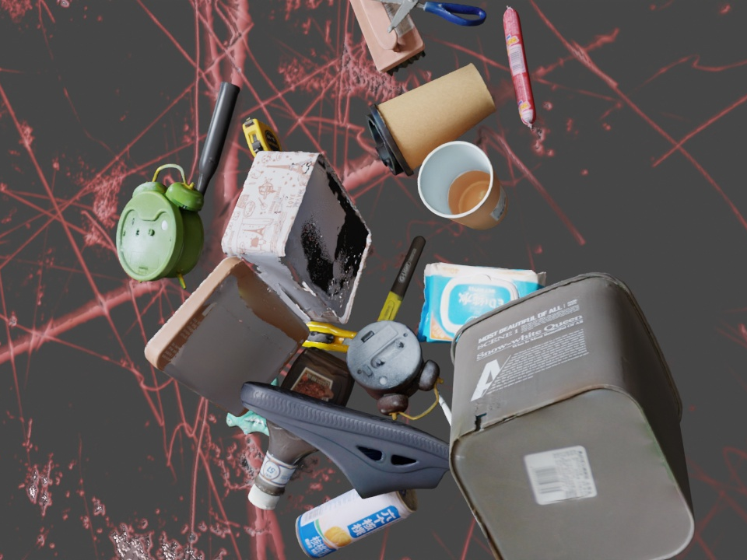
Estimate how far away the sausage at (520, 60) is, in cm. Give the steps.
Edges: (508, 6), (529, 127)
Physical span parallel to the image plane ≈ 14.1 cm
Span in the image = sqrt((529 - 508)^2 + (127 - 6)^2) = 123 px
Focal length ≈ 710 px
Depth = focal length * physical span / span in the image = 710 * 14.1 / 123 = 81.4 cm
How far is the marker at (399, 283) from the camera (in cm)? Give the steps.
Edges: (421, 236), (385, 320)
Physical span parallel to the image plane ≈ 10.8 cm
Span in the image = sqrt((421 - 385)^2 + (320 - 236)^2) = 91 px
Depth = focal length * physical span / span in the image = 710 * 10.8 / 91 = 84.3 cm
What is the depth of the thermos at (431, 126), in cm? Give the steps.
Edges: (375, 146), (492, 96)
Physical span parallel to the image plane ≈ 14.6 cm
Span in the image = sqrt((492 - 375)^2 + (146 - 96)^2) = 127 px
Depth = focal length * physical span / span in the image = 710 * 14.6 / 127 = 81.6 cm
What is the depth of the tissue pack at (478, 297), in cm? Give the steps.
Edges: (423, 276), (544, 286)
Physical span parallel to the image plane ≈ 13.2 cm
Span in the image = sqrt((544 - 423)^2 + (286 - 276)^2) = 121 px
Depth = focal length * physical span / span in the image = 710 * 13.2 / 121 = 77.5 cm
